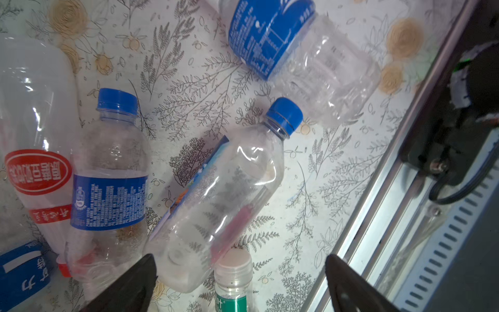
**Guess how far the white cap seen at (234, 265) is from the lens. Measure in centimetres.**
Estimated at 17.5 centimetres.

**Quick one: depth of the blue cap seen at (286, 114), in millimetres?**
149 millimetres from the camera.

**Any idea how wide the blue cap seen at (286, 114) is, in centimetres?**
Something like 3.0 centimetres.

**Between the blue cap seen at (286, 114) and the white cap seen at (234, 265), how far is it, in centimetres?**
Just about 14.5 centimetres.

